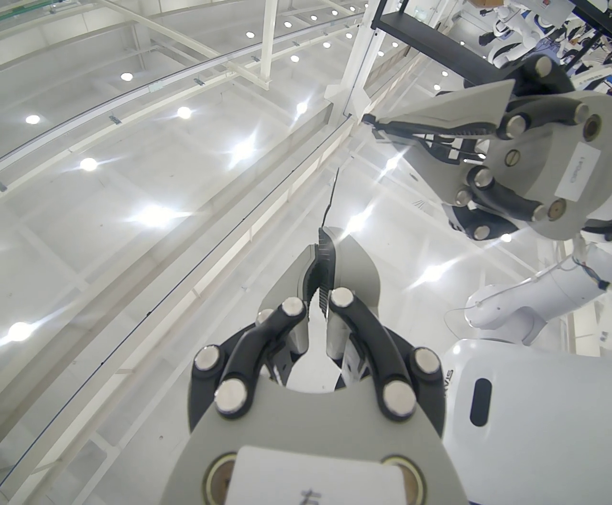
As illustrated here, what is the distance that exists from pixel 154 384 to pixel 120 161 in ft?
10.58

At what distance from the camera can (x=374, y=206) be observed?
4.25 metres

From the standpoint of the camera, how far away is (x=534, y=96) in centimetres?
10.3

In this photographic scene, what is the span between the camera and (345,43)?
525.7cm

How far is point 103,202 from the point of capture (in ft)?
9.67

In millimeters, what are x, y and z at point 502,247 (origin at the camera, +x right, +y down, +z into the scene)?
(3359, 119, 4174)

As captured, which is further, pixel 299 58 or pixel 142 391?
pixel 299 58

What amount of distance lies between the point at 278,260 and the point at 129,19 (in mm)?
4728

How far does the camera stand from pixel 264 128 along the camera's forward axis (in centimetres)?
392.3

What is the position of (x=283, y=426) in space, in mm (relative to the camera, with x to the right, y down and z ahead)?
(-9, 46, 54)

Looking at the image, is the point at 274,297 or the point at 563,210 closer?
the point at 274,297

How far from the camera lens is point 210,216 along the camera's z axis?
3.45 meters

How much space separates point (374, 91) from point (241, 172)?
11.748 ft

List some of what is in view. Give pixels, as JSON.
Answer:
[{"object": "zip tie", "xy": [331, 198]}]

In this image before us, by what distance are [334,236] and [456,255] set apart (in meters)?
4.71

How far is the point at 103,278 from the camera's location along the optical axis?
2751mm

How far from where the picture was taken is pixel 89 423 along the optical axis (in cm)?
253.6

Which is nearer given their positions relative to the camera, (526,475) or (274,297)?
(274,297)
